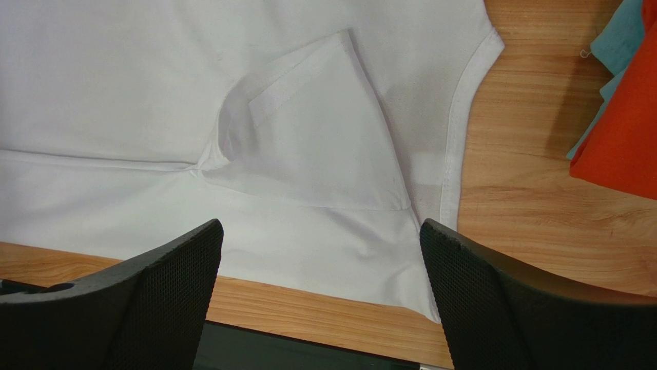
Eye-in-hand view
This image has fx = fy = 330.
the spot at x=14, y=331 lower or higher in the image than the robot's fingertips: lower
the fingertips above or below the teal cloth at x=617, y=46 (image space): below
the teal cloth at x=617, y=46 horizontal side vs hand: right
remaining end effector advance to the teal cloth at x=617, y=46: 11.3 cm
